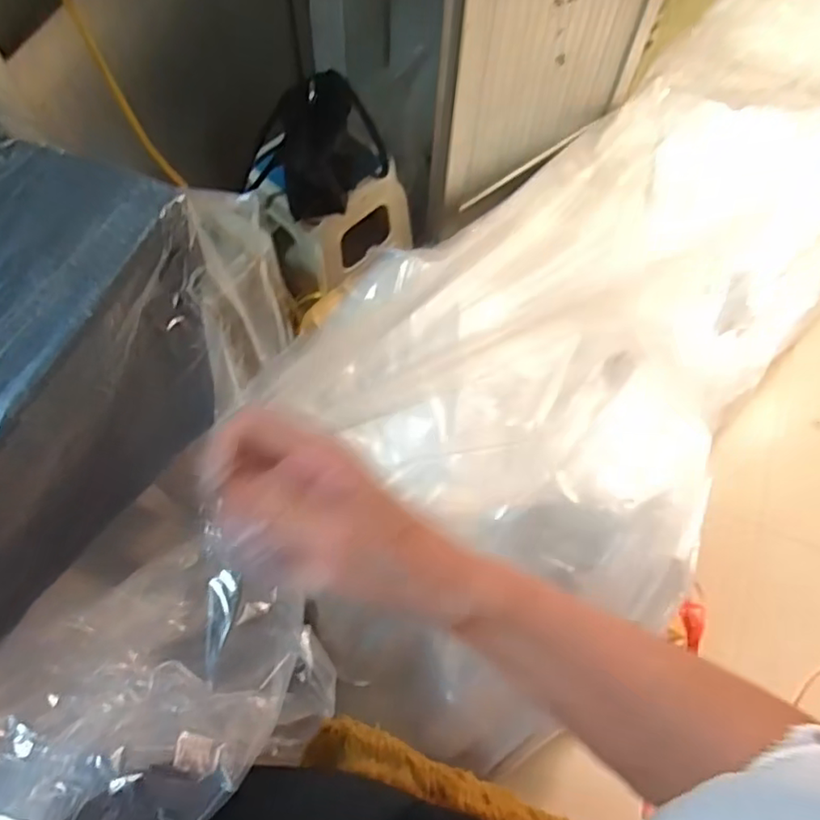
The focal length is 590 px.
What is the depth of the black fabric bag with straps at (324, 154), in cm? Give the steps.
Endpoints: (243, 191), (358, 95)
Physical span ~ 26.1 cm
Apparent span = sqrt((358 - 243)**2 + (191 - 95)**2) = 150 px
Distance from the camera = focal length * physical span / apparent span = 590 * 26.1 / 150 = 102.7 cm
